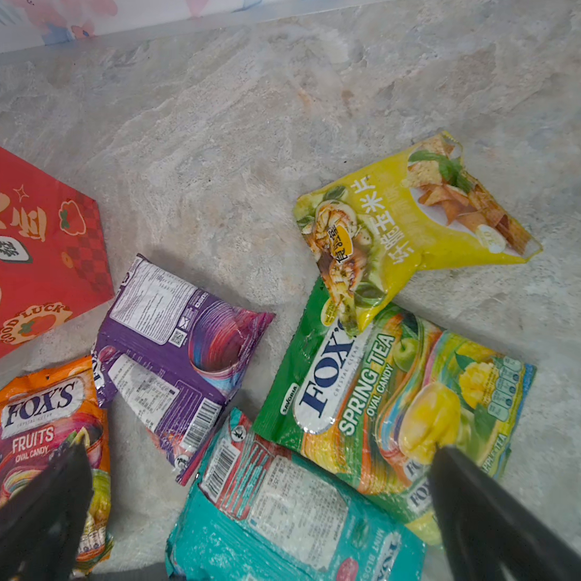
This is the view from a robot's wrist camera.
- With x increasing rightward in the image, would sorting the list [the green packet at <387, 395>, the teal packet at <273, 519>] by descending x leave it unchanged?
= yes
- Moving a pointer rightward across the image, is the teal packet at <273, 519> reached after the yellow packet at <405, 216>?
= no
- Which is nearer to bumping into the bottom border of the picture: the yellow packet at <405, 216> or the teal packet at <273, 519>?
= the teal packet
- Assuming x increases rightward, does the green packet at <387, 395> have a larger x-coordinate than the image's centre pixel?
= yes
